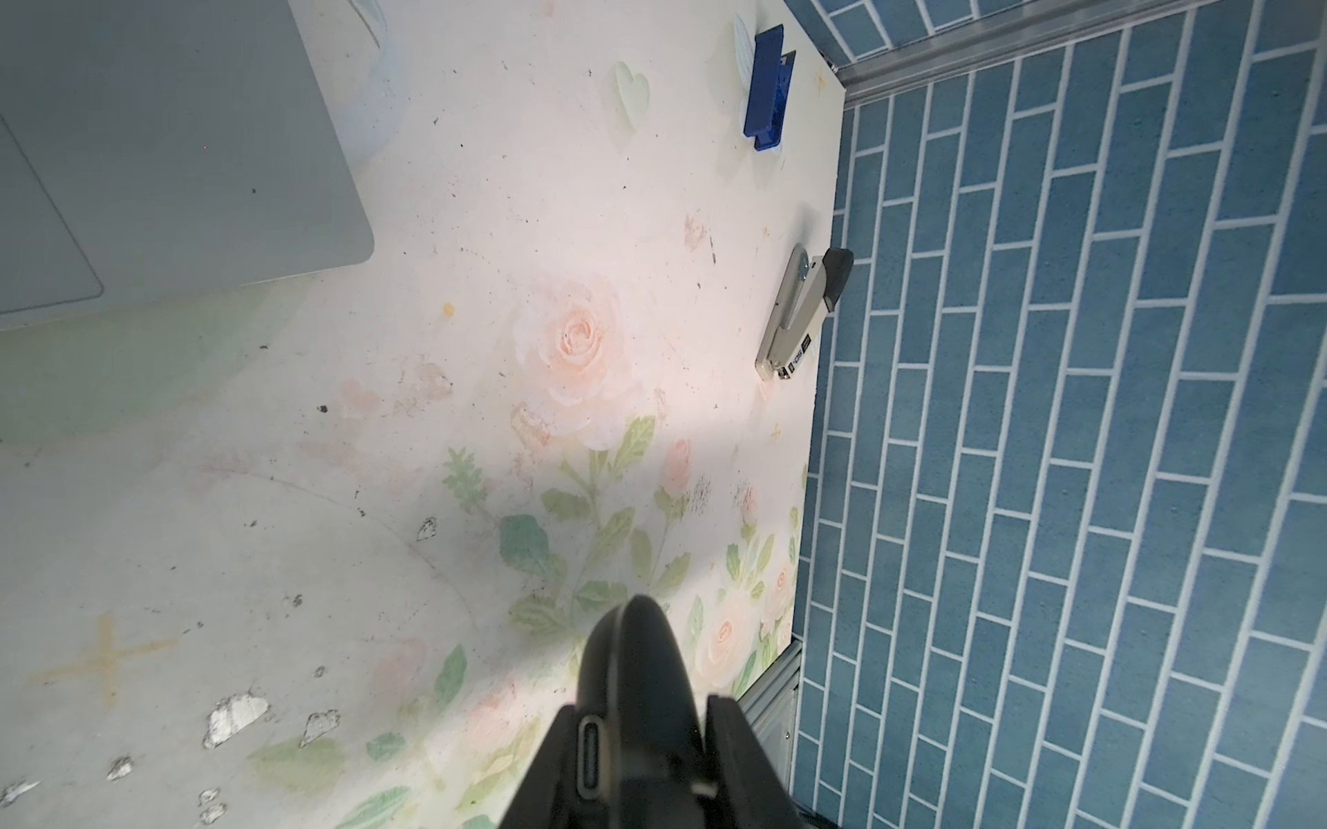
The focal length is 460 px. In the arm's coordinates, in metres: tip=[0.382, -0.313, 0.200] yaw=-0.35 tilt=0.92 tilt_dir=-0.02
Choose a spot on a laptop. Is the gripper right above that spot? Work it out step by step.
Laptop: pixel (180, 144)
Where the gripper would land: (330, 510)
Gap right in the picture ≈ -0.028 m
Gap up in the picture ≈ 0.129 m
Picture right, in the arm's axes = (cos(yaw), sin(yaw)) = (cos(-0.35), sin(-0.35)) = (0.939, -0.343)
Picture up, in the arm's axes = (-sin(yaw), cos(yaw)) = (0.343, 0.939)
Move = gap right × picture right + gap up × picture up = -0.028 × (0.939, -0.343) + 0.129 × (0.343, 0.939) = (0.018, 0.131) m
Target = tip + move = (0.382, -0.313) + (0.018, 0.131) = (0.400, -0.182) m
Length of the move = √(0.018² + 0.131²) = 0.132 m
Lined up (within 0.02 m)? 0.132 ≥ 0.02, so no
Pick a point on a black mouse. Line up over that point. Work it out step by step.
Black mouse: pixel (631, 646)
Where the gripper would land: (330, 510)
Gap right in the picture ≈ -0.006 m (measured in the arm's xy plane; from this camera angle, the point appears right of the landing spot)
Gap up in the picture ≈ 0.016 m (measured in the arm's xy plane; from this camera angle, the point appears below the landing spot)
Picture right, in the arm's axes = (cos(yaw), sin(yaw)) = (cos(-0.35), sin(-0.35)) = (0.939, -0.343)
Picture up, in the arm's axes = (-sin(yaw), cos(yaw)) = (0.343, 0.939)
Move = gap right × picture right + gap up × picture up = -0.006 × (0.939, -0.343) + 0.016 × (0.343, 0.939) = (0.000, 0.017) m
Target = tip + move = (0.382, -0.313) + (0.000, 0.017) = (0.382, -0.296) m
Length of the move = √(0.000² + 0.017²) = 0.017 m
Lined up already (within 0.02 m)? 0.017 < 0.02, so yes
